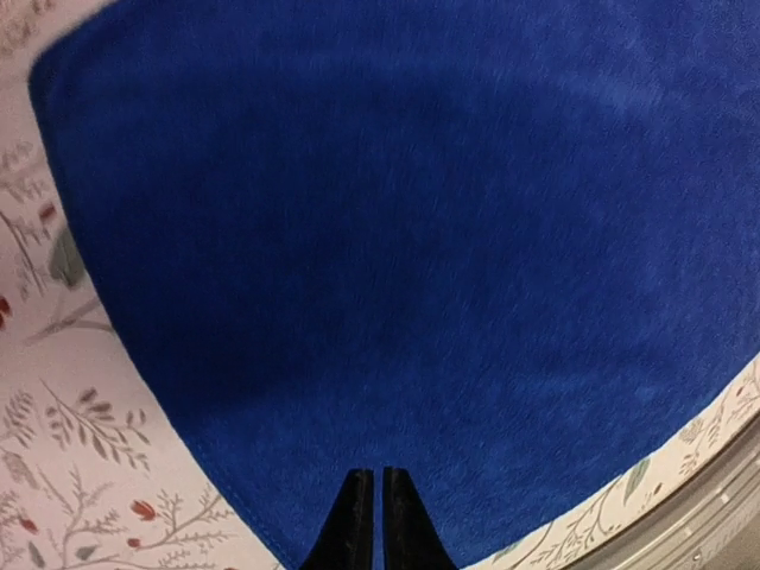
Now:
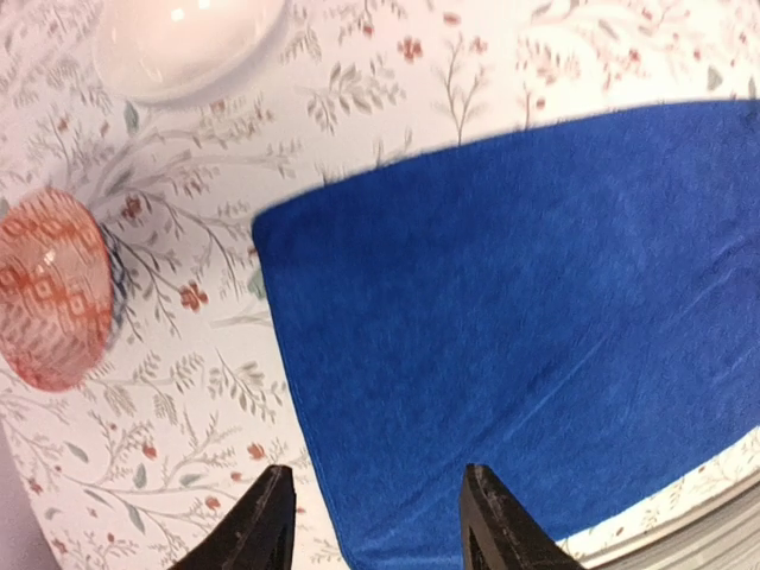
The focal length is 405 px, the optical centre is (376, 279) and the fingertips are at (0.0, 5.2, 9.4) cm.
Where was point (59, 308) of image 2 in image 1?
out of view
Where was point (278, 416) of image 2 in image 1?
[151, 459]
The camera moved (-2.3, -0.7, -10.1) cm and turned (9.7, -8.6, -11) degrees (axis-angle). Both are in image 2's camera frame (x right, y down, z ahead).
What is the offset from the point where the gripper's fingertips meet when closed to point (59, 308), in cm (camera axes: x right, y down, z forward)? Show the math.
In image 1: out of view, so can't triangulate
Depth ≈ 17.5 cm
Right of the camera ≈ -17.3 cm
Down from the camera ≈ 1.6 cm
Offset = (right, down, depth) − fingertips = (-17.3, 1.6, 17.5) − (0.0, 5.2, 9.4) = (-17.3, -3.6, 8.1) cm
Would closing now pinch that exact spot? no
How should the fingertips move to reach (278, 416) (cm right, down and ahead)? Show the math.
In image 1: (151, 459)
Lens distortion: too large to triangulate
Depth ≈ 23.3 cm
Right of the camera ≈ -6.0 cm
Down from the camera ≈ 8.3 cm
Offset = (right, down, depth) − fingertips = (-6.0, 8.3, 23.3) − (0.0, 5.2, 9.4) = (-6.0, 3.1, 13.9) cm
Would closing now pinch that exact spot? no
